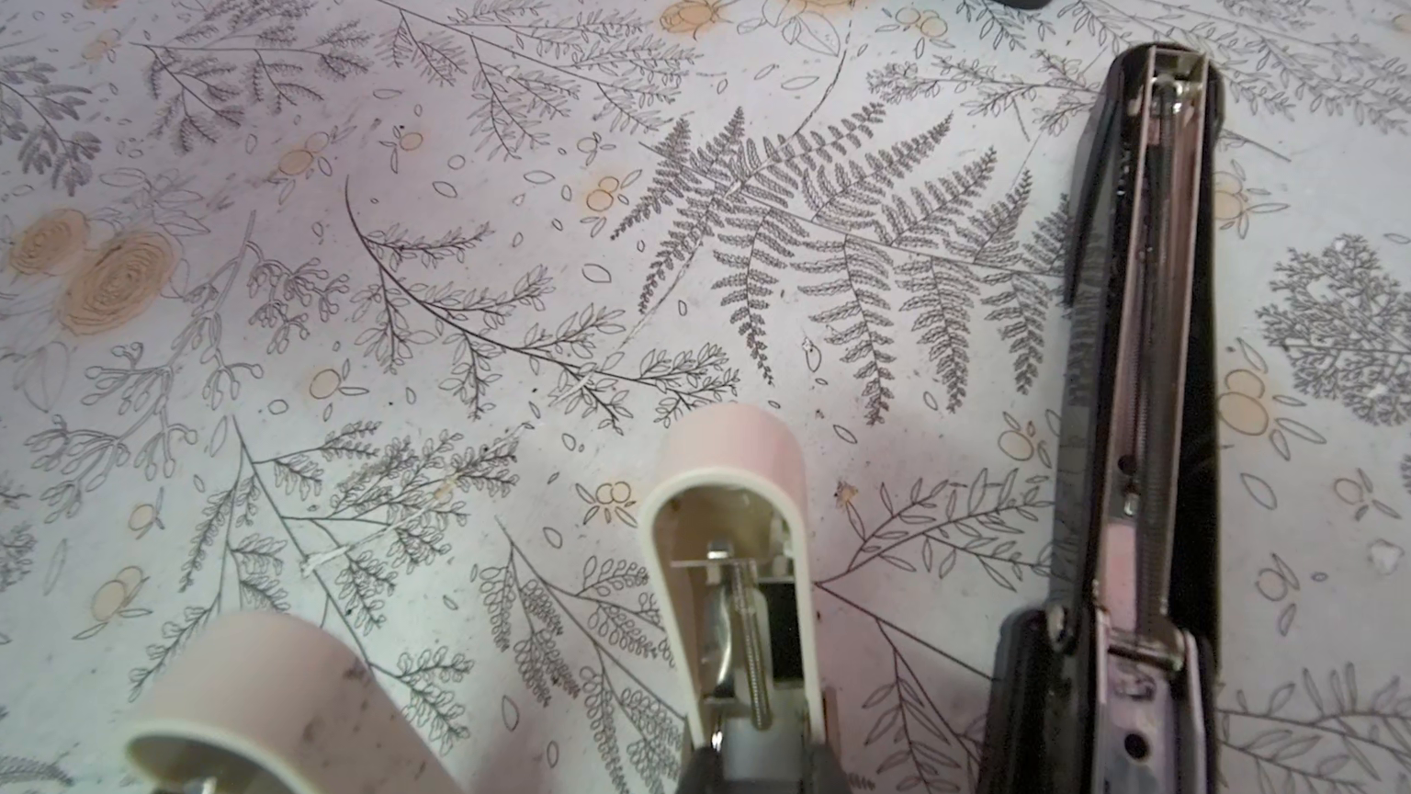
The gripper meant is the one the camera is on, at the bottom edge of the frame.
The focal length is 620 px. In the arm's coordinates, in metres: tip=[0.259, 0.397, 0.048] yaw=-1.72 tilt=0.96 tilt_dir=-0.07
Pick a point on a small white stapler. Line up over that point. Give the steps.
Small white stapler: at (730, 601)
Where the gripper would land: (757, 783)
Gap right in the picture ~ -0.002 m
Gap up in the picture ~ 0.023 m
Picture right, in the arm's axes = (cos(yaw), sin(yaw)) = (cos(-1.72), sin(-1.72)) = (-0.149, -0.989)
Picture up, in the arm's axes = (-sin(yaw), cos(yaw)) = (0.989, -0.149)
Move = gap right * picture right + gap up * picture up = -0.002 * (-0.149, -0.989) + 0.023 * (0.989, -0.149) = (0.023, -0.001) m
New position = tip + move = (0.259, 0.397) + (0.023, -0.001) = (0.282, 0.396) m
Distance to move = sqrt(0.023**2 + (-0.001)**2) = 0.023 m
Lined up already (within 0.02 m)? 0.023 >= 0.02, so no
